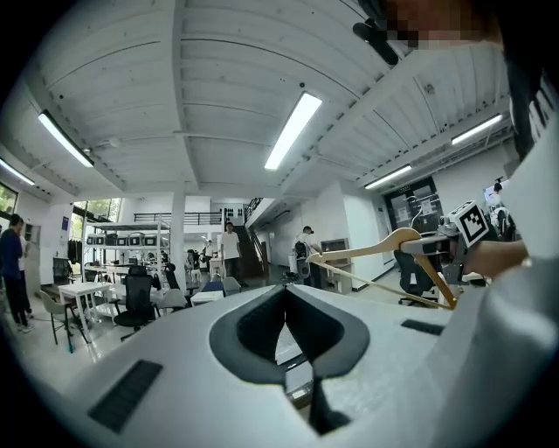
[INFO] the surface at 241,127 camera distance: 5 ft
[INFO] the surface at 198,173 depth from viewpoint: 8 ft
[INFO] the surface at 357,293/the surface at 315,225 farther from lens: the surface at 315,225
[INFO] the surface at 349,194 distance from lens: 10 ft
